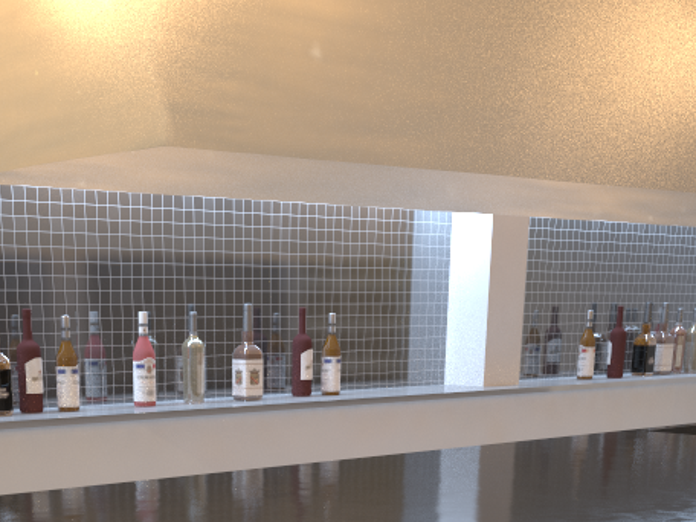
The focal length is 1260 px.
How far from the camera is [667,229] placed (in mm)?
3861

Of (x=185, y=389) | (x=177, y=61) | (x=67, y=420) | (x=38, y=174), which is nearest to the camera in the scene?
(x=177, y=61)

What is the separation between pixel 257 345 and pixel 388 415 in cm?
32

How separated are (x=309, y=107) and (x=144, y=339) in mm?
1201

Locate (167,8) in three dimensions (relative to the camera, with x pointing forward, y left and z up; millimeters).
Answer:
(1270, 166, 213)

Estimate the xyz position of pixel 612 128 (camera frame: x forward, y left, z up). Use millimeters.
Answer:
(1729, -321, 144)

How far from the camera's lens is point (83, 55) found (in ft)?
4.45

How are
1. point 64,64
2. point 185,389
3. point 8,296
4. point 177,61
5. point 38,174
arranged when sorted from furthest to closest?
point 185,389 > point 8,296 > point 38,174 > point 64,64 > point 177,61

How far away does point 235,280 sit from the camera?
2.78m

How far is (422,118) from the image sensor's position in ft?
4.91

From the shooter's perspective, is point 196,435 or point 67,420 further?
point 196,435

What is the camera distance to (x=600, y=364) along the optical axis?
3.67m

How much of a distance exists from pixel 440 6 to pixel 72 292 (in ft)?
3.96

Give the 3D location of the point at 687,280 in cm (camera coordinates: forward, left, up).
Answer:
(394, -98, -7)

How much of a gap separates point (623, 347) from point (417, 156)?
2.16 metres

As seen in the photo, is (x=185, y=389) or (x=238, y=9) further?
(x=185, y=389)

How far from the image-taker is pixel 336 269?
117 inches

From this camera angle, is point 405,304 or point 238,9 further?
point 405,304

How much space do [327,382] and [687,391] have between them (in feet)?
4.06

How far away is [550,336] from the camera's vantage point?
138 inches

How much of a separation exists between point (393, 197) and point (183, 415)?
61 centimetres

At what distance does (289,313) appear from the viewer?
2886 millimetres

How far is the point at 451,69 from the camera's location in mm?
1529
